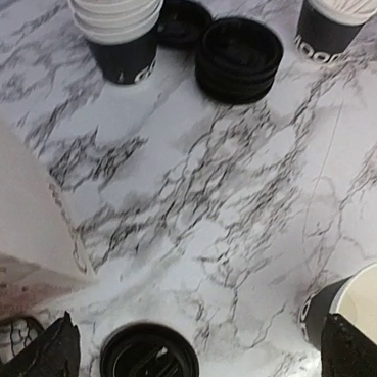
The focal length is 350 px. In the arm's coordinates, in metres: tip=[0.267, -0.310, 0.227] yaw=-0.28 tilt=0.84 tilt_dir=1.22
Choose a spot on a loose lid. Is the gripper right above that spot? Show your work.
Loose lid: at (149, 363)
Going straight down, the gripper lands at: (182, 311)
Offset right in the picture: about -0.029 m
Offset up in the picture: about -0.047 m
Picture right, in the arm's axes = (cos(yaw), sin(yaw)) = (cos(-0.28), sin(-0.28)) = (0.961, -0.276)
Picture up, in the arm's axes = (-sin(yaw), cos(yaw)) = (0.276, 0.961)
Move = offset right * picture right + offset up * picture up = -0.029 * (0.961, -0.276) + (-0.047) * (0.276, 0.961) = (-0.041, -0.037) m
Goal = tip + move = (0.267, -0.310) + (-0.041, -0.037) = (0.226, -0.347) m
Length of the move = sqrt((-0.041)^2 + (-0.037)^2) = 0.055 m
Lined up (within 0.02 m)? 0.055 >= 0.02, so no
